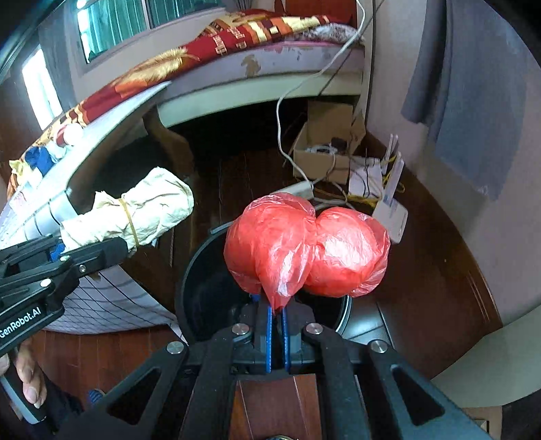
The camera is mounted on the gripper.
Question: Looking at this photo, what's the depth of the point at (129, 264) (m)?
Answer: That's 0.234m.

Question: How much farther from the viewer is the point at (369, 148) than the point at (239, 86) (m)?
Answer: by 0.224m

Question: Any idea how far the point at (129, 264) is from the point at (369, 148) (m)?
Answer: It's about 0.945m.

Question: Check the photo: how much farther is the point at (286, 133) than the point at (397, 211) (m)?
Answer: My estimate is 0.386m.

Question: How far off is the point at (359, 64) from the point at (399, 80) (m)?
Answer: Roughly 0.170m.

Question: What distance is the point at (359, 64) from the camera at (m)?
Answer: Looks like 0.578m.

